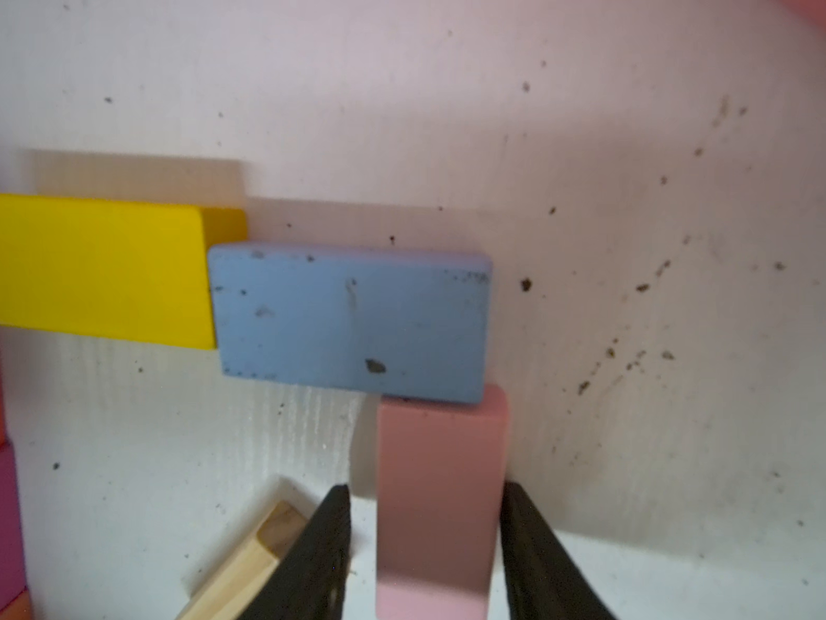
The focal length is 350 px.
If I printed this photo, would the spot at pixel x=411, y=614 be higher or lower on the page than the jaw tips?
Lower
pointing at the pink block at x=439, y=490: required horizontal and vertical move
Right: 4 mm, up: 17 mm
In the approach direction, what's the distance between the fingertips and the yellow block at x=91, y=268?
12 mm
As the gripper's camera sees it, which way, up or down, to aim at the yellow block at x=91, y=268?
Up
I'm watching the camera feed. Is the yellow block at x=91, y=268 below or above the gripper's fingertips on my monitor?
Above
